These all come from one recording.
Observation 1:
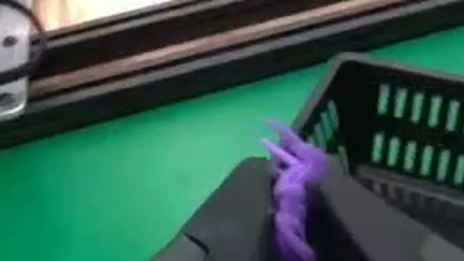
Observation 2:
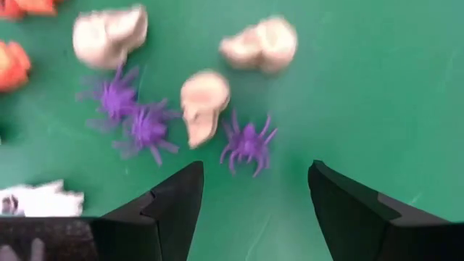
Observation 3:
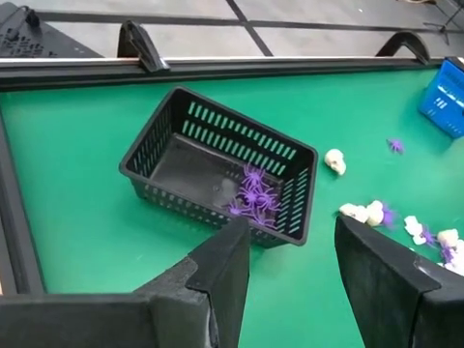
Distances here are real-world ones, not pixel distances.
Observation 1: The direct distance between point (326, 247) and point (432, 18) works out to 27.6 centimeters.
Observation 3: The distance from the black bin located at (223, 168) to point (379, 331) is 27.3 centimeters.
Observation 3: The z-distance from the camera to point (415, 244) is 36.7 centimeters.
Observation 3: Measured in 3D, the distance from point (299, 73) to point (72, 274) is 39.9 centimeters.
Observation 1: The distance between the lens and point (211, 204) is 8.5 centimeters.
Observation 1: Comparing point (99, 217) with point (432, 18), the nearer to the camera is point (99, 217).
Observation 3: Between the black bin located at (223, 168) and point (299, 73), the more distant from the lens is point (299, 73).
